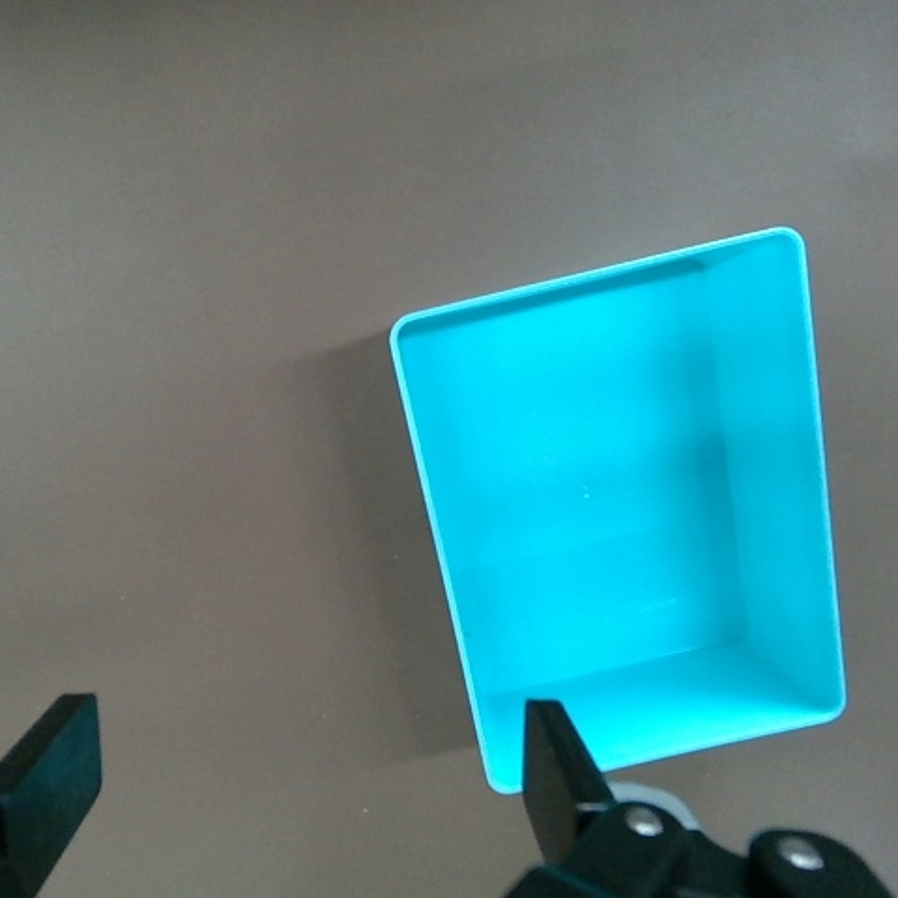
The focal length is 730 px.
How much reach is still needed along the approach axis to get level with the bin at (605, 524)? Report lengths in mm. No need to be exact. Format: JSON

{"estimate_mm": 374}

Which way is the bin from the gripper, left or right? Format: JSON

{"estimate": "right"}

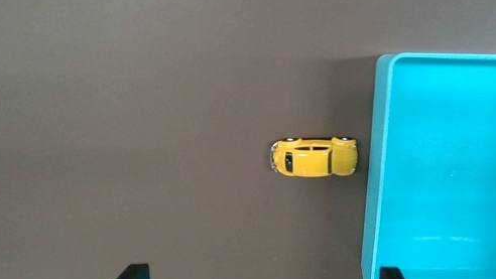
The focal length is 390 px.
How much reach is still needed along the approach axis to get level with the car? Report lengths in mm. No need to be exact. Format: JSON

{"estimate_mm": 307}

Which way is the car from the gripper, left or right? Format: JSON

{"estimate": "right"}

